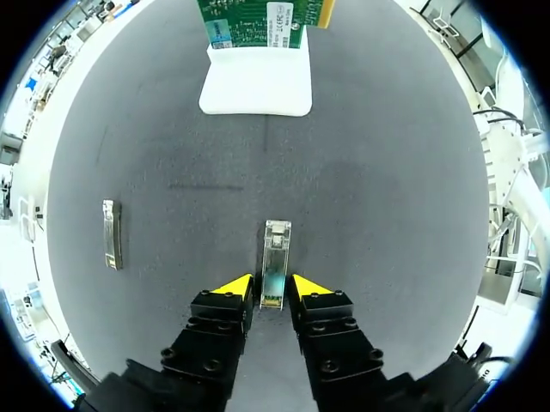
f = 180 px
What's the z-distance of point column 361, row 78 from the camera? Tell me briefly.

The camera is 11.8 cm from point column 361, row 78.

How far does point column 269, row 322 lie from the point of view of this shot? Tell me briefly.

About 10.7 cm.

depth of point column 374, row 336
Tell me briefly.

Maybe 10.8 cm.

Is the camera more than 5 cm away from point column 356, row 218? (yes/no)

Yes

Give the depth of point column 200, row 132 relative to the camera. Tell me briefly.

Approximately 11.1 cm.

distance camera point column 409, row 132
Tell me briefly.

Depth: 11.7 cm.

